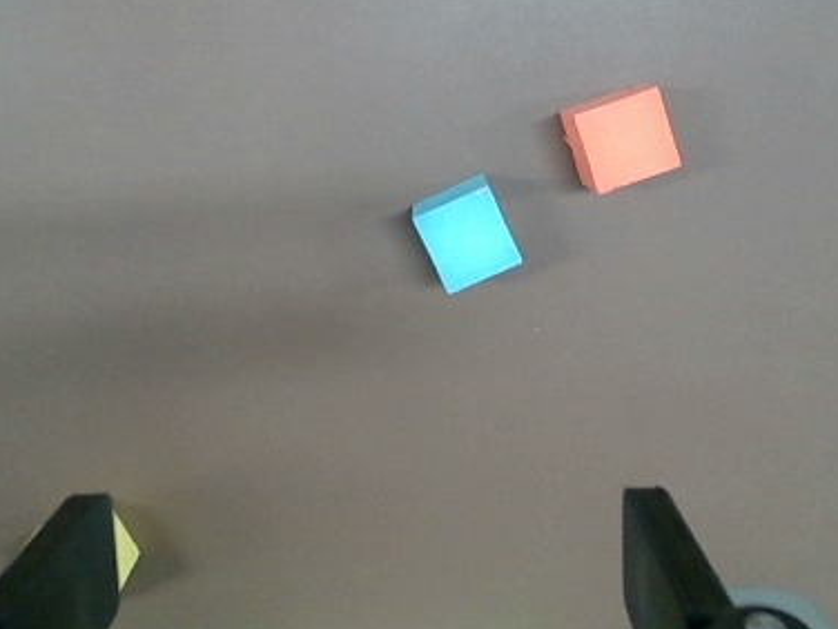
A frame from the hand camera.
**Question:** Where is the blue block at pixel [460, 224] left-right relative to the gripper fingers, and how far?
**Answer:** Right by 37mm.

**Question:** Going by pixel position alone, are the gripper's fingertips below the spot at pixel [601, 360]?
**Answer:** Yes.

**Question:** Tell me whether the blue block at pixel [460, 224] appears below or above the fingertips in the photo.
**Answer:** Above.

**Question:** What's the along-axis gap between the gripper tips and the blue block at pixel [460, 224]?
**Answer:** 442mm.

